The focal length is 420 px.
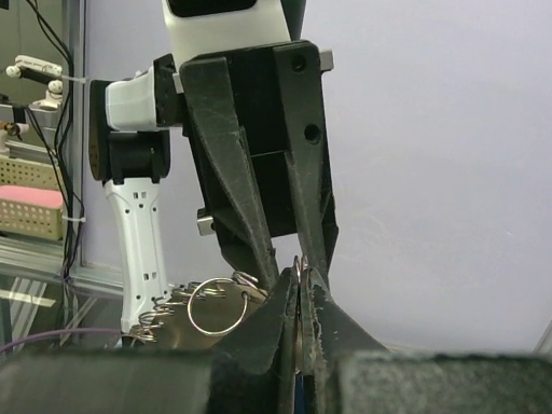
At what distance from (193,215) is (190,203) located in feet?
0.082

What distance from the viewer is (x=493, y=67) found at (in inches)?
27.03

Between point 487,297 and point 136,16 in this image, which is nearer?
point 136,16

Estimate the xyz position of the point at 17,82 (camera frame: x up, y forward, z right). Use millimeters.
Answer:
(519, 1841, -1077)

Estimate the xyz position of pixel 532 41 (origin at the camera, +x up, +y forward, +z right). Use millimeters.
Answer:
(271, 667, 418)

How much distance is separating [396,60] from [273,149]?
0.562 metres

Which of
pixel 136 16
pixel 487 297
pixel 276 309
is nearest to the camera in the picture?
pixel 276 309

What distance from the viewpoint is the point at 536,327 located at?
863mm

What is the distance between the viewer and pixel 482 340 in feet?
2.910

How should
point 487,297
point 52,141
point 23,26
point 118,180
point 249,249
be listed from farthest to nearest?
point 23,26 > point 487,297 > point 52,141 > point 118,180 > point 249,249

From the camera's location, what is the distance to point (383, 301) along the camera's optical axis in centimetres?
86.9

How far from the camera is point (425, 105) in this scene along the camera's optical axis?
71.9 cm

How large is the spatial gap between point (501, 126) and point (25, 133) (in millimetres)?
1265

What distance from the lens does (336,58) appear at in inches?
27.74

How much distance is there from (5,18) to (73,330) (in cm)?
200.3

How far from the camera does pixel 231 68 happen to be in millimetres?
199

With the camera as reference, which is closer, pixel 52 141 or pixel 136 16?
pixel 136 16

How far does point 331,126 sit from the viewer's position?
2.450 feet

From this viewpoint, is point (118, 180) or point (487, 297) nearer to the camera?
point (118, 180)

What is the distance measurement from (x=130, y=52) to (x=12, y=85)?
1472 millimetres

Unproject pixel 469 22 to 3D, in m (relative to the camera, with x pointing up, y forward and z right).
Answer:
(0.298, 0.666, 0.311)

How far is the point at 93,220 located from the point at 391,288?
612 mm

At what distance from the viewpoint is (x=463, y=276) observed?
2.735ft
